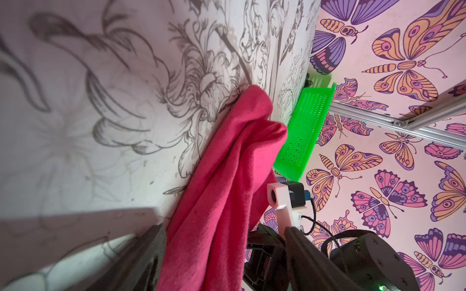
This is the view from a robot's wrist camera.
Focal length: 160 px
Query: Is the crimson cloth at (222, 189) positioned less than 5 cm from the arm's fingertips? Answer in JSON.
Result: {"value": true}
